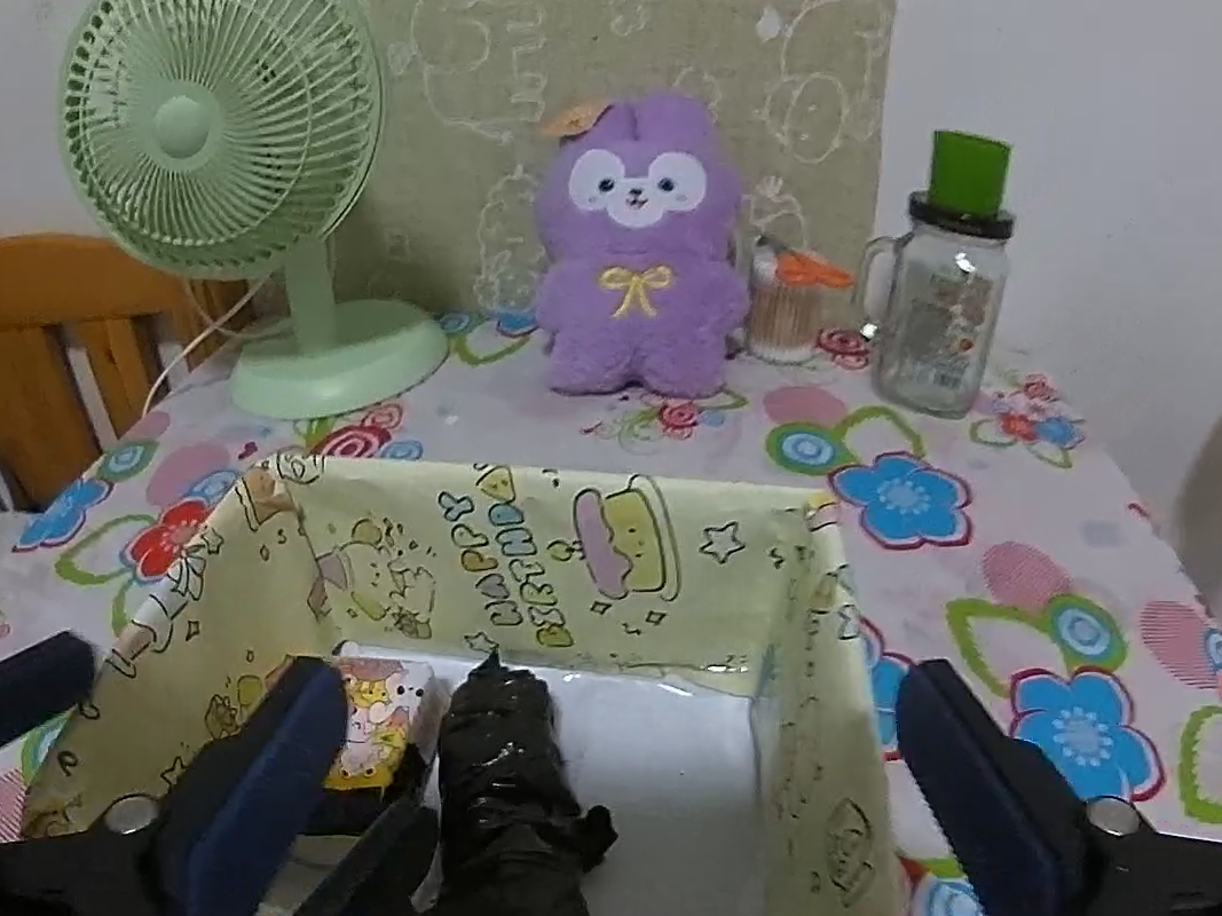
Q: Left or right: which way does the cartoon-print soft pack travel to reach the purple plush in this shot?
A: right
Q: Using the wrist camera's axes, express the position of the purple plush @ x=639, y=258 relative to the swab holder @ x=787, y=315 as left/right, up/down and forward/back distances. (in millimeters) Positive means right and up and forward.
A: (-107, 23, -55)
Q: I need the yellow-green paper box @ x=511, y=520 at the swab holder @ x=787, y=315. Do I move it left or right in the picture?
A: right
